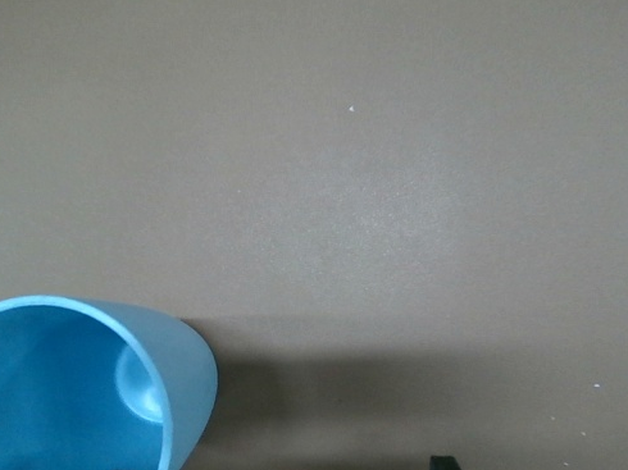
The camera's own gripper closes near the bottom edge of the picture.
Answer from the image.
How far to the side of the end effector does the blue cup lie?
[A] right 9.6 cm [B] left 9.6 cm
[B] left 9.6 cm
Teleop question: on the wrist feed, do I drive up or down to aim at the blue cup?
[A] down [B] up
[B] up
From the tips of the fingers, how far forward along the approach axis is the blue cup?
[A] 2.2 cm [B] 5.6 cm [C] 8.8 cm [D] 3.5 cm
[D] 3.5 cm
